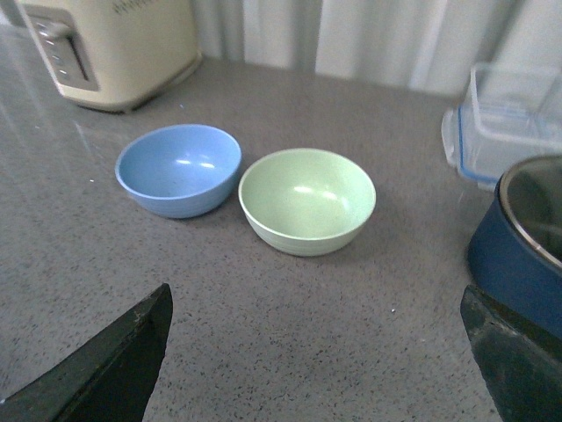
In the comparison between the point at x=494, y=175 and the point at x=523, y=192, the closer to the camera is the point at x=523, y=192.
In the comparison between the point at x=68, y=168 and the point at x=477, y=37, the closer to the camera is the point at x=68, y=168.
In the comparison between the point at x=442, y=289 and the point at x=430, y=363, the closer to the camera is the point at x=430, y=363.
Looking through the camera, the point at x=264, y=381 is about 0.27 m away.
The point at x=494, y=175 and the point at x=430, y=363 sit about 0.27 m from each other.
